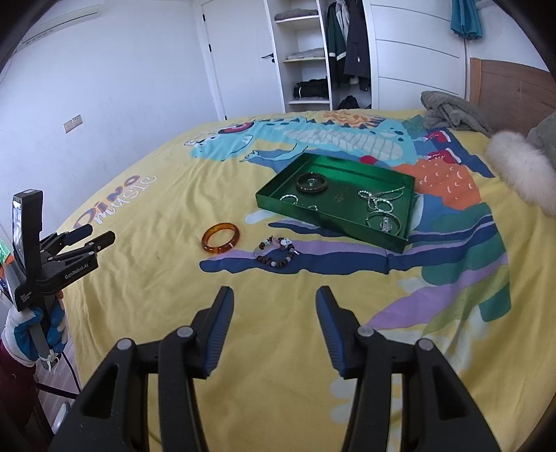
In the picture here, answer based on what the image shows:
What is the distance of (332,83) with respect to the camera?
130.5 cm

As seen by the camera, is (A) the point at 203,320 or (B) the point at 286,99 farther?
(B) the point at 286,99

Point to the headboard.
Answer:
(507,93)

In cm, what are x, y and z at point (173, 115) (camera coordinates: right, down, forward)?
(-108.8, -126.3, 184.0)

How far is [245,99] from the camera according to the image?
2.139 metres

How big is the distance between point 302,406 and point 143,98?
7.643 feet

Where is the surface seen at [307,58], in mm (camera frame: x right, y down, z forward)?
(247, -1360, 1229)

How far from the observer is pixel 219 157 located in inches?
27.24

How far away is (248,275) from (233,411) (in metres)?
0.205

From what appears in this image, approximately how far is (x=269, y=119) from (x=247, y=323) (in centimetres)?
105.8

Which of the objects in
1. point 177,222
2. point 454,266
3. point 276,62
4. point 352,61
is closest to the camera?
point 454,266

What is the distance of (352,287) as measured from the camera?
11.17 inches

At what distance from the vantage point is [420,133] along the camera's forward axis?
2.047ft

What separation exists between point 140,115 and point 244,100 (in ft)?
4.006

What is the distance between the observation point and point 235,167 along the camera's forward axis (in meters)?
0.611

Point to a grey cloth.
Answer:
[448, 111]

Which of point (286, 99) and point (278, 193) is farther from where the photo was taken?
point (286, 99)

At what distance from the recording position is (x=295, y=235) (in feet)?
1.219

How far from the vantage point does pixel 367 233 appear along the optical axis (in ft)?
1.074
